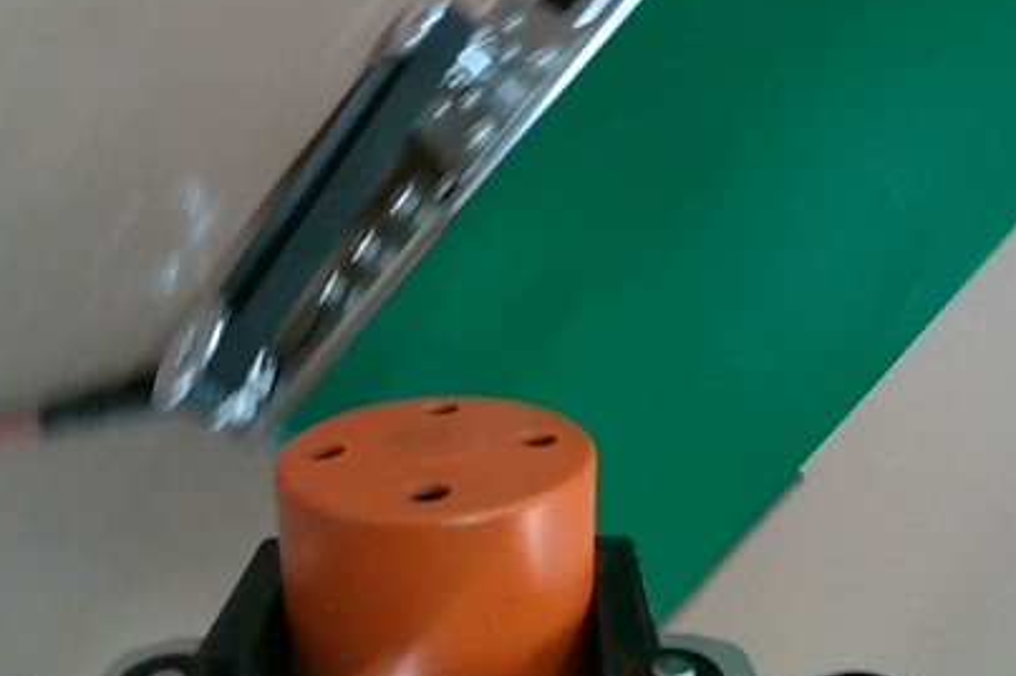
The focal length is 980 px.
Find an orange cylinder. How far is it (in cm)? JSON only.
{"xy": [437, 518], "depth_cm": 11.5}
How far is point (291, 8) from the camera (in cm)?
27.8
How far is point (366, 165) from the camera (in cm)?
25.0
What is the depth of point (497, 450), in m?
0.135
